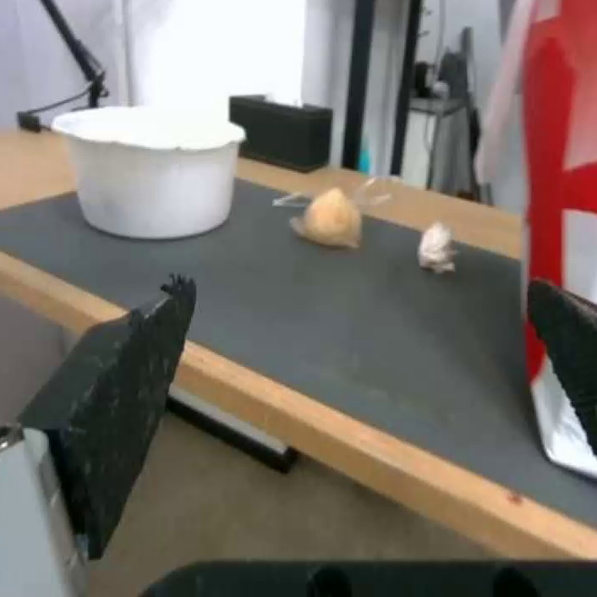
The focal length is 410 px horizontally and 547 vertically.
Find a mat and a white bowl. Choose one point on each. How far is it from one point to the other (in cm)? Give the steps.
Mat: at (308, 309), depth ≈ 41.9 cm
White bowl: at (152, 169), depth ≈ 45.4 cm
Difference across the image ≈ 21.0 cm
Depth difference = 45.4 - 41.9 = 3.5 cm
Total distance = √(difference across the image² + depth difference²) = √(21.0² + 3.5²) = 21.3 cm
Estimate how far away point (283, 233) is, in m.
0.573
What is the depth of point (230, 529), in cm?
116.5
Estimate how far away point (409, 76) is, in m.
1.475
